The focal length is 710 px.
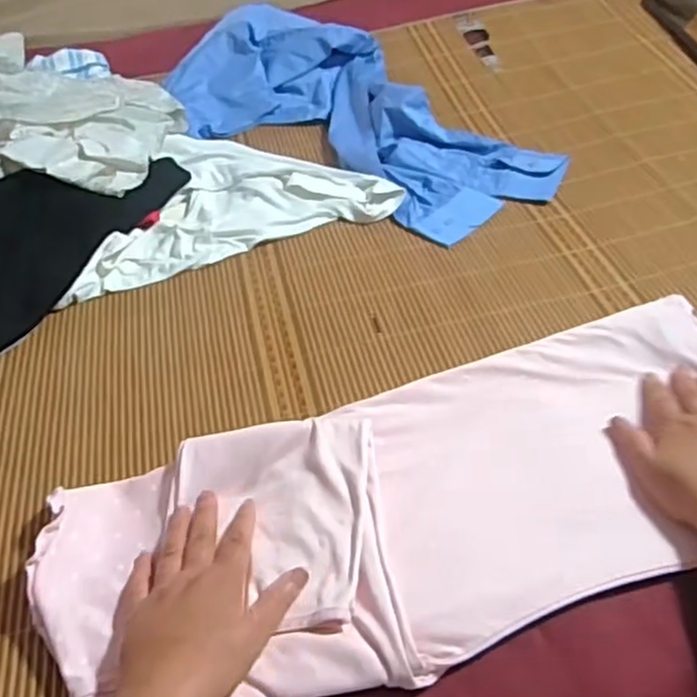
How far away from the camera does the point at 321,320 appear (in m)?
0.749

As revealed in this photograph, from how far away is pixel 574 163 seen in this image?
0.933 m

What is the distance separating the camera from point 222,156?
955mm

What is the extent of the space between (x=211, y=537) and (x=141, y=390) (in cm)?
21.6

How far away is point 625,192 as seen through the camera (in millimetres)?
879

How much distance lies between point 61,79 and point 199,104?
231 mm

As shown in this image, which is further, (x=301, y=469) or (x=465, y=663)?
(x=301, y=469)

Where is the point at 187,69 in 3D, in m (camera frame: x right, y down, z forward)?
(-0.243, -0.424, 1.079)

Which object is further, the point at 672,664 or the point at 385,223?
the point at 385,223

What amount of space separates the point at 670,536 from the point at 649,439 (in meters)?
0.081

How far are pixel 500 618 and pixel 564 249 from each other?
455mm

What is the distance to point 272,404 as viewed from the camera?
26.49 inches

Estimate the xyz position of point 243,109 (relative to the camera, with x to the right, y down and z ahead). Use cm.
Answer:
(-15.7, -36.1, 106.9)

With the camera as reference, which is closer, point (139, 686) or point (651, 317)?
point (139, 686)

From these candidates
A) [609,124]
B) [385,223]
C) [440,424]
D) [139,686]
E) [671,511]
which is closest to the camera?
[139,686]

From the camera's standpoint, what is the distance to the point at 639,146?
934 mm

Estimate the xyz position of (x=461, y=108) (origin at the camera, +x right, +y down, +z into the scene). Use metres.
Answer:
(0.172, -0.364, 1.059)

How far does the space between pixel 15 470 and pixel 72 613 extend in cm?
17.5

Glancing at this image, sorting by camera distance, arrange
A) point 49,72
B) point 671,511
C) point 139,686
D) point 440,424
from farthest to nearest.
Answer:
point 49,72, point 440,424, point 671,511, point 139,686

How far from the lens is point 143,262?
0.838 metres

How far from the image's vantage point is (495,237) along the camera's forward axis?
0.831 metres

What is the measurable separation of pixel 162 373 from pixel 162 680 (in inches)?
13.70

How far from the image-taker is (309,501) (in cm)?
56.1
